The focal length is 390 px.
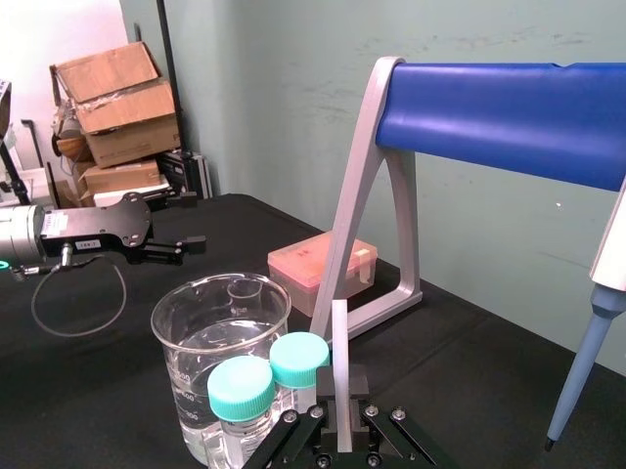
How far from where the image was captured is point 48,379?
0.368 metres

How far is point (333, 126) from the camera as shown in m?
0.995

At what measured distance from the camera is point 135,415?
1.073 ft

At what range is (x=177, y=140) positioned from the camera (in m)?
1.810

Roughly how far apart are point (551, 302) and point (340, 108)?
24.68 inches

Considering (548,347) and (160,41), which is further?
(160,41)

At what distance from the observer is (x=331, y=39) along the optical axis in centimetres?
91.1

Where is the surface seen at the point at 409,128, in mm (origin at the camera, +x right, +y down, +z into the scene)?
(74, -91, 310)

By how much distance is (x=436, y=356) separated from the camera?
388mm

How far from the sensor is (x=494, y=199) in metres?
0.693

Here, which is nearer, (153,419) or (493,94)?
(493,94)

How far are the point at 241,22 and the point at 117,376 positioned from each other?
3.858ft

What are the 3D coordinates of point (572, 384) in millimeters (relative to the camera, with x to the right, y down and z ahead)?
(142, 80, 213)

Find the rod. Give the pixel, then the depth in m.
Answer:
[339, 357], 0.162 m

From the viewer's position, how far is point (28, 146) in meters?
2.234

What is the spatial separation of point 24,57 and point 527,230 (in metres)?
2.611

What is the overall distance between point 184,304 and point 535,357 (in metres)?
0.338

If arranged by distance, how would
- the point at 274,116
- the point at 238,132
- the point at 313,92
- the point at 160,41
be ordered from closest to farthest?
the point at 313,92
the point at 274,116
the point at 238,132
the point at 160,41
